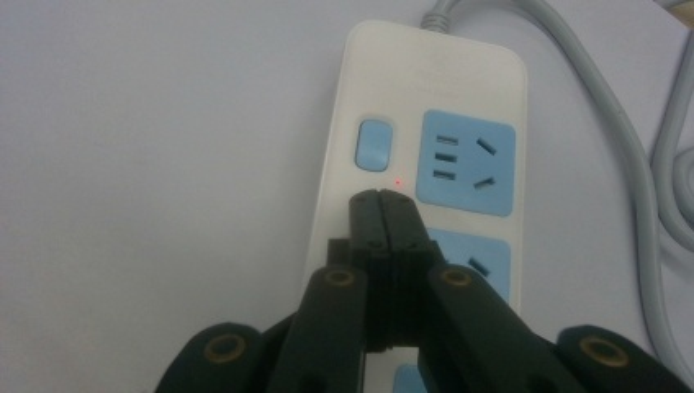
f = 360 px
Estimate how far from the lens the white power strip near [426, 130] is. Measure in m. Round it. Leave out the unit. 0.13
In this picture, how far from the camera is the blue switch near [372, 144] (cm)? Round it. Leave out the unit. 12
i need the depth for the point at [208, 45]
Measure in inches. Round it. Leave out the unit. 6
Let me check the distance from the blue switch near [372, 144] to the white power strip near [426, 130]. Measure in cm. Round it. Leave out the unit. 2
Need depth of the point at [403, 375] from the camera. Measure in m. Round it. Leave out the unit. 0.10
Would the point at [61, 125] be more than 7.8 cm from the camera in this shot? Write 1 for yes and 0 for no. 1
